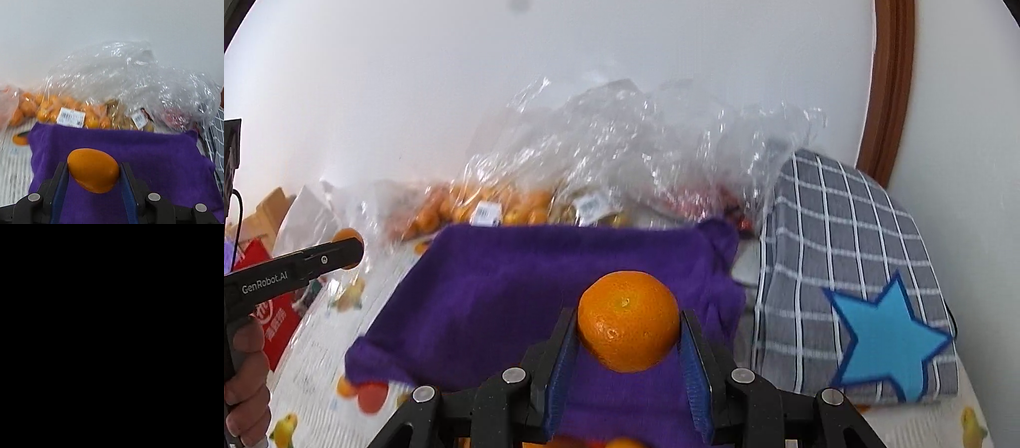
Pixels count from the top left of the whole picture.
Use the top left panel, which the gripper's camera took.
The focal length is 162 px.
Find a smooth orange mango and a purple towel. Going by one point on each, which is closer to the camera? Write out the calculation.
Smooth orange mango: at (93, 170), depth ≈ 10.8 cm
Purple towel: at (148, 153), depth ≈ 32.9 cm
Compare the depths: 10.8 < 32.9
Closer: smooth orange mango
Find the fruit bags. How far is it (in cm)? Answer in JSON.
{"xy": [122, 90], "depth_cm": 38.5}
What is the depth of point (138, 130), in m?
0.33
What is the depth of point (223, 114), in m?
0.41
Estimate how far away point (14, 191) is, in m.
0.22
